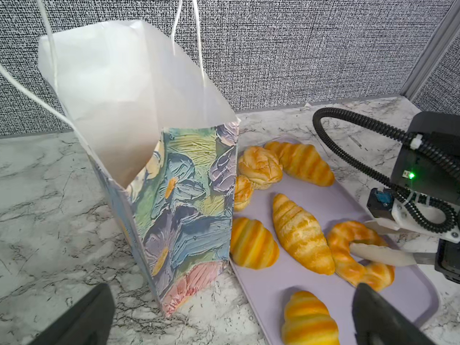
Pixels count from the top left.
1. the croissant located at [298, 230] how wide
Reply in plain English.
Something like 6.7 cm.
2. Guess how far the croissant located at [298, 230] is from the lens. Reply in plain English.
The croissant located at [298, 230] sits about 37.9 cm away.
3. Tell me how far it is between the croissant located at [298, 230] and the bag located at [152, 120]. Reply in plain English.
It comes to 27.5 cm.
